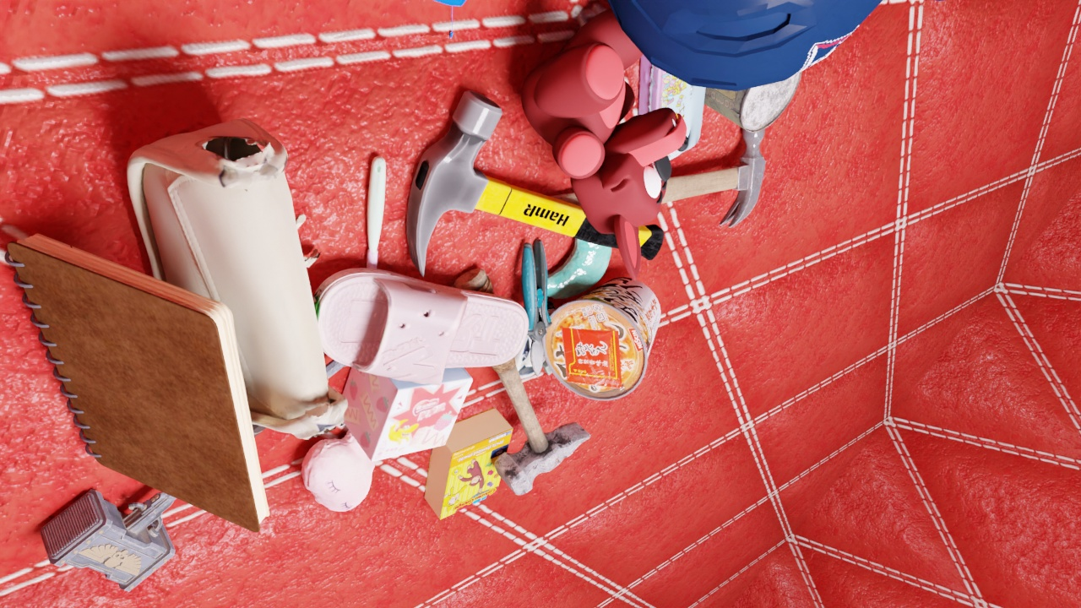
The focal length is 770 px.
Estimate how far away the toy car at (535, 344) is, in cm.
91.6
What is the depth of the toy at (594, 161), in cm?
68.4
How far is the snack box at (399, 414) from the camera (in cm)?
78.6
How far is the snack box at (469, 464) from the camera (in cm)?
97.8
